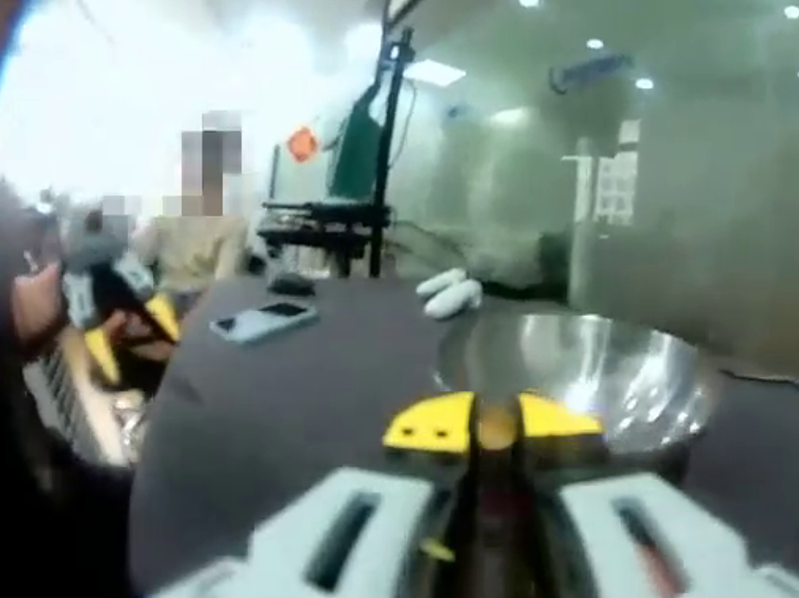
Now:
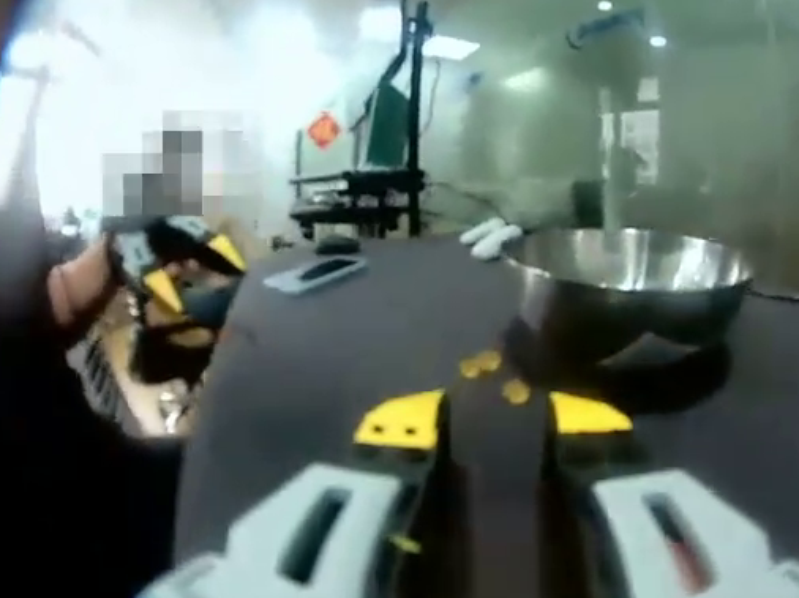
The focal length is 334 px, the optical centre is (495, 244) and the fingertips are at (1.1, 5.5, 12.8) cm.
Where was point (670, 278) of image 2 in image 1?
[627, 383]
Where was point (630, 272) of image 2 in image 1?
[585, 367]
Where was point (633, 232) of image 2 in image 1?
[593, 321]
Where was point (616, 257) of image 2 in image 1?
[570, 352]
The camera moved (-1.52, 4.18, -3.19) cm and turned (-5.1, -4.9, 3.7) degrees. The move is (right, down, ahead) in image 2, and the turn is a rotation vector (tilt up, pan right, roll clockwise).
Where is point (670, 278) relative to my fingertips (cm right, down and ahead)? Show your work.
In image 1: (627, 383)
Lens distortion: too large to triangulate
Depth ≈ 26.8 cm
Right of the camera ≈ 15.6 cm
Down from the camera ≈ 3.1 cm
From the fingertips = (right, down, depth) - fingertips = (15.6, 3.1, 26.8) - (1.1, 5.5, 12.8) = (14.5, -2.4, 14.0) cm
Is that point where the fingertips would close? no
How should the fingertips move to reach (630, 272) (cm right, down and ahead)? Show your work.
In image 1: (585, 367)
Lens distortion: too large to triangulate
Depth ≈ 29.4 cm
Right of the camera ≈ 12.7 cm
Down from the camera ≈ 2.6 cm
From the fingertips = (right, down, depth) - fingertips = (12.7, 2.6, 29.4) - (1.1, 5.5, 12.8) = (11.6, -2.9, 16.6) cm
Is that point where the fingertips would close? no
